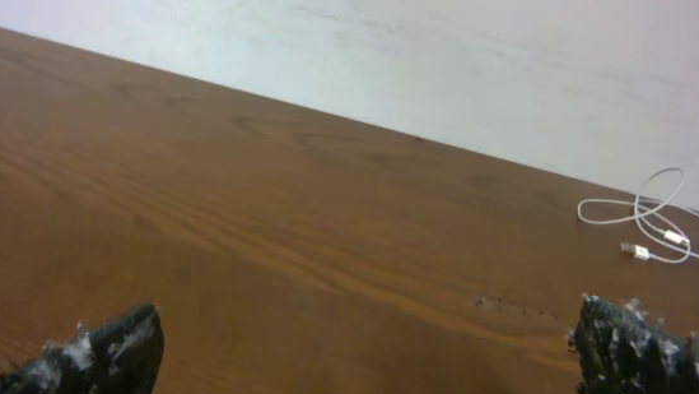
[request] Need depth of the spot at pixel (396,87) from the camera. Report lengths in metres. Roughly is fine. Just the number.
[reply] 0.60
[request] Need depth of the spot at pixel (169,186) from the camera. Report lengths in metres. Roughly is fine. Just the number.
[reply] 0.42
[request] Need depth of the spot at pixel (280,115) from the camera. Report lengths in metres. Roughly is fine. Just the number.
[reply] 0.61
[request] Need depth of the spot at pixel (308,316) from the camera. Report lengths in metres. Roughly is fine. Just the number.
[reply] 0.31
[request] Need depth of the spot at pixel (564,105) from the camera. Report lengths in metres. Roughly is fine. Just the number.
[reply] 0.54
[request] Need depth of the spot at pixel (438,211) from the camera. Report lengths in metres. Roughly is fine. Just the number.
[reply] 0.45
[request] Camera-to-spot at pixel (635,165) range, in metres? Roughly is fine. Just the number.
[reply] 0.55
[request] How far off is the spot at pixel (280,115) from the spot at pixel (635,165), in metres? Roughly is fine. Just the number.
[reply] 0.50
